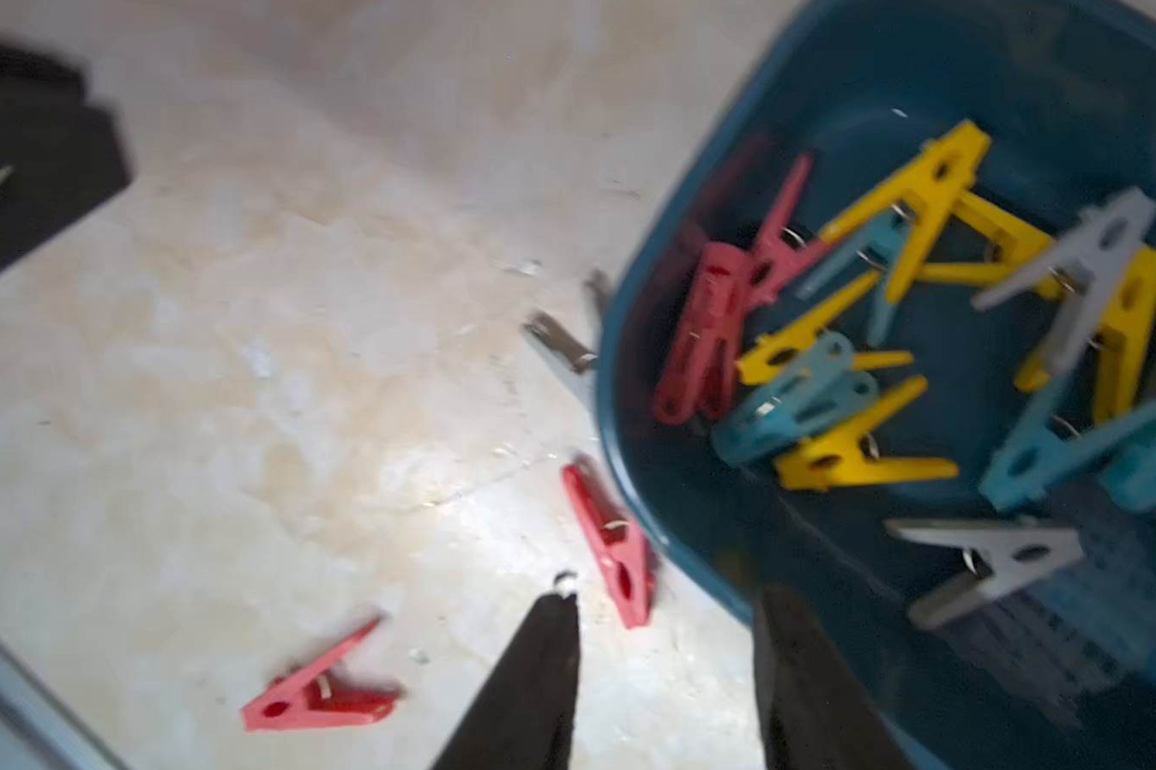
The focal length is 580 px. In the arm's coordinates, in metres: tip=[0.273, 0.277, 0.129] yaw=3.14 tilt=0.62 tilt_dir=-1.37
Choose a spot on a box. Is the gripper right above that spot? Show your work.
Box: at (942, 10)
Spot straight below the gripper: (689, 563)
Gap right in the image ≈ 0.070 m
Gap up in the image ≈ 0.138 m
Image right, in the arm's axes = (cos(yaw), sin(yaw)) = (cos(3.14), sin(3.14)) = (-1.000, 0.002)
Image up, in the arm's axes = (-sin(yaw), cos(yaw)) = (-0.002, -1.000)
Move = gap right × image right + gap up × image up = 0.070 × (-1.000, 0.002) + 0.138 × (-0.002, -1.000) = (-0.070, -0.138) m
New position = tip + move = (0.273, 0.277) + (-0.070, -0.138) = (0.203, 0.139) m
Distance to move = √((-0.070)² + (-0.138)²) = 0.155 m
Lined up (within 0.02 m)? 0.155 ≥ 0.02, so no
